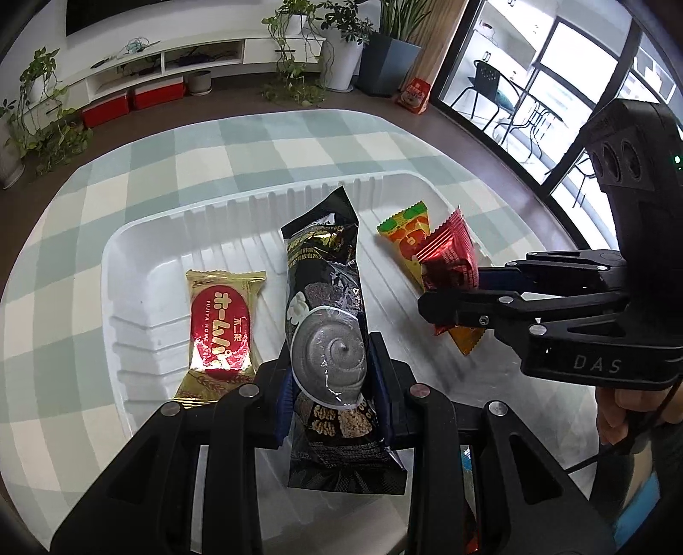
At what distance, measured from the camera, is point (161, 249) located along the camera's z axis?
0.524 ft

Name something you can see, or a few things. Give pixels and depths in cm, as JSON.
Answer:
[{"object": "white tray", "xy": [141, 238], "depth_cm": 14.7}]

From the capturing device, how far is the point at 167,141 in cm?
23.1

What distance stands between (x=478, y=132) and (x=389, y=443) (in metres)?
2.558

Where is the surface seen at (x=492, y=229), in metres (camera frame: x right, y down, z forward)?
(0.203, -0.057, 0.289)

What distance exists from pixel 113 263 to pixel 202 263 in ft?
0.221

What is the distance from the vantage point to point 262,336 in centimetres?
16.1

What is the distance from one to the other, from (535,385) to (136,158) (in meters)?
0.472

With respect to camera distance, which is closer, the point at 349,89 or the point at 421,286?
the point at 421,286

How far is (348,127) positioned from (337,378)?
1.068 feet

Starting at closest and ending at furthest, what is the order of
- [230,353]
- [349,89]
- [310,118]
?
1. [230,353]
2. [310,118]
3. [349,89]

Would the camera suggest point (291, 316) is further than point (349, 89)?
No

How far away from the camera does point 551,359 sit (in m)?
0.066

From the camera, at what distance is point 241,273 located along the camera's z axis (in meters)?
0.166

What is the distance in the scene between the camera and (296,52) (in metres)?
1.213

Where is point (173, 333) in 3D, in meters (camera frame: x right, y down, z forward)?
(-0.103, 0.037, 0.145)

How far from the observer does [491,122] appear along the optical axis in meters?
1.958

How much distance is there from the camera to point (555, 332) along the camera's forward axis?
0.070 m
